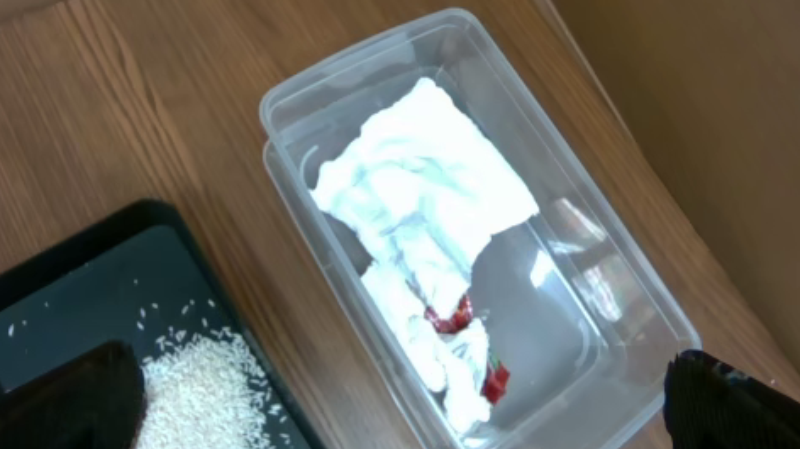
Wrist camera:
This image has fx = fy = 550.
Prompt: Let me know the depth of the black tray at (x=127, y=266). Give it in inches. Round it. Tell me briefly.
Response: It's roughly 16 inches from the lens.

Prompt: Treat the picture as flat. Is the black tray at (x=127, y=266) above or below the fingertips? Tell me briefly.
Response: The black tray at (x=127, y=266) appears above the fingertips in the picture.

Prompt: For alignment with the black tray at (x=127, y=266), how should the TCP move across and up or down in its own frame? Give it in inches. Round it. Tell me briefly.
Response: Go 8 inches to the left and 7 inches down.

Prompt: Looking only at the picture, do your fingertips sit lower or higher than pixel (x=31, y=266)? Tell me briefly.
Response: The fingertips are lower in the picture.

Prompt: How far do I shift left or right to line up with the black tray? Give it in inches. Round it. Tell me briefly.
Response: Looks like 8 inches to the left.

